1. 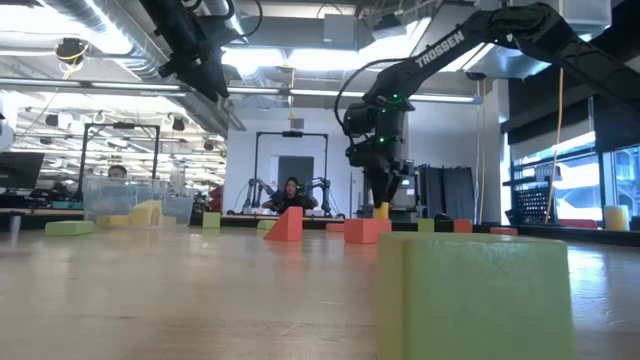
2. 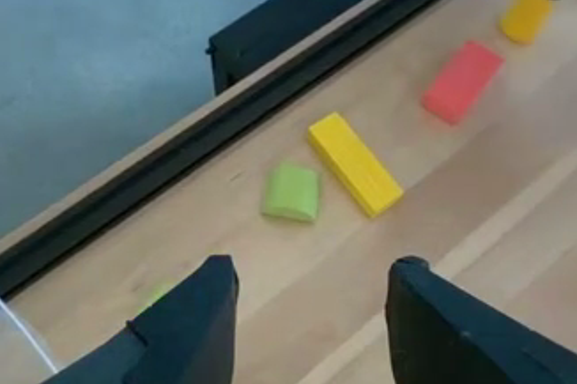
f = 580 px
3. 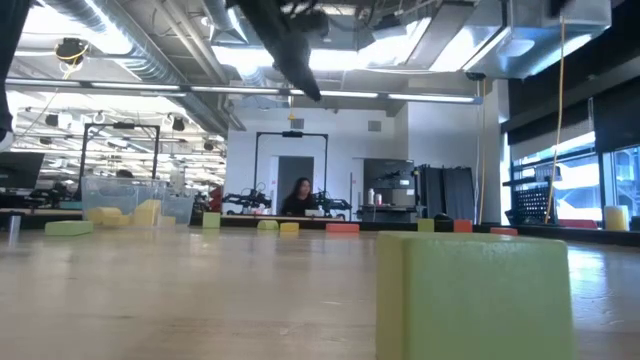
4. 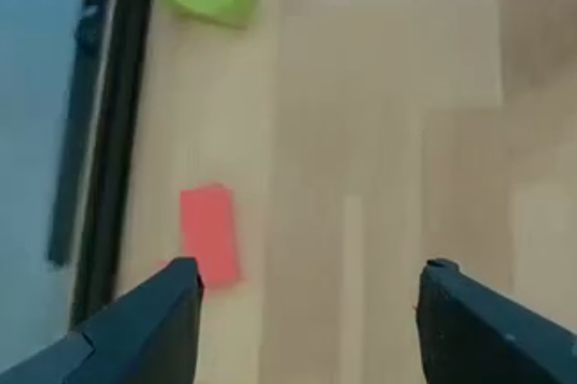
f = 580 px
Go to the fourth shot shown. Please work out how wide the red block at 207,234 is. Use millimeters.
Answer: 34 millimeters
